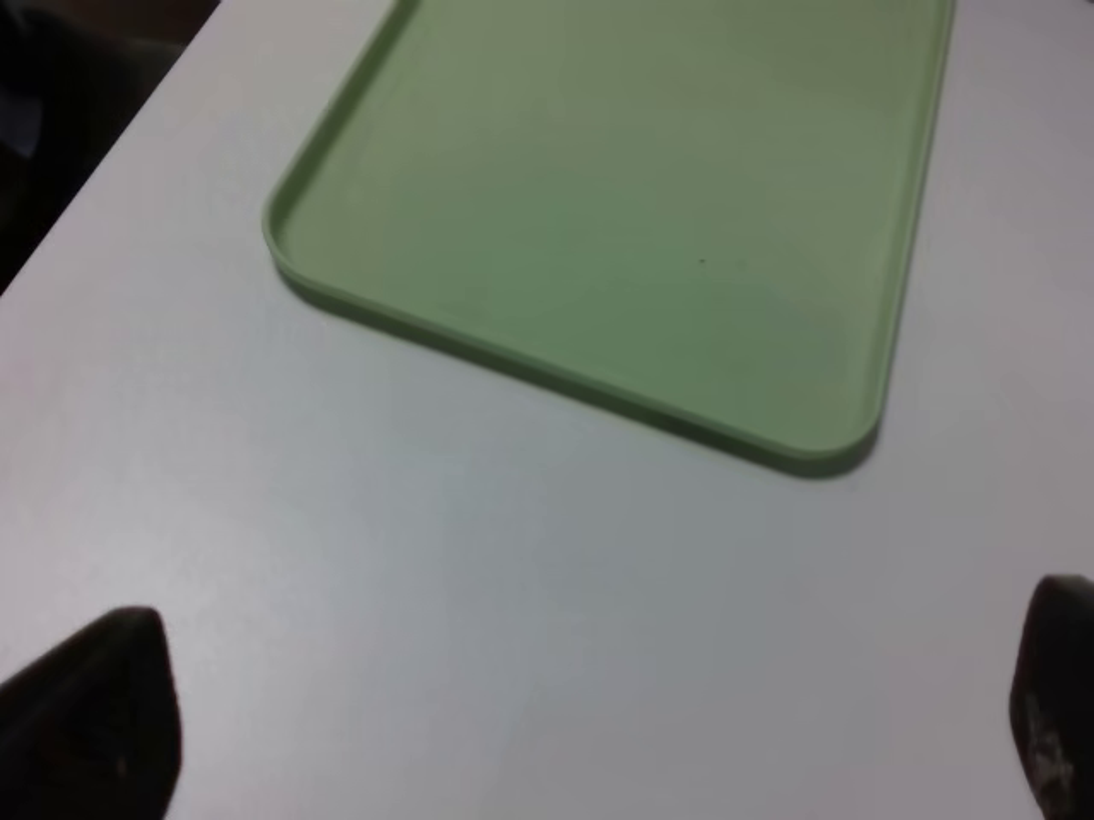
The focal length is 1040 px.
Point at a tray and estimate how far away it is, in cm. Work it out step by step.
Pixel: (652, 187)
Edge pixels: (313, 136), (912, 244)
Apparent size = sqrt((912 - 313)^2 + (244 - 136)^2) = 609 px
Real size ≈ 26.4 cm
Distance from the camera = focal length * real size / apparent size = 1040 * 26.4 / 609 = 45.1 cm
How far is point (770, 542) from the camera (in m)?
0.39
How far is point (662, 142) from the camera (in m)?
0.48
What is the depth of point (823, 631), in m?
0.37
